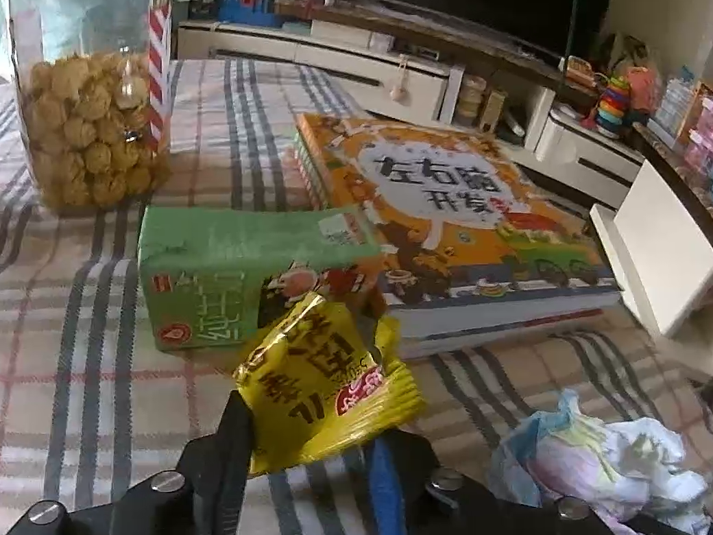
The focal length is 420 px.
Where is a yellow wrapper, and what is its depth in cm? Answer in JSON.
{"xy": [310, 383], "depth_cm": 10.2}
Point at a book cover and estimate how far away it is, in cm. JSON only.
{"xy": [471, 237], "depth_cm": 18.1}
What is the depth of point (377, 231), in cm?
17.0
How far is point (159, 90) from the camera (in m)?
0.201
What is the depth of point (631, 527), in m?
0.095
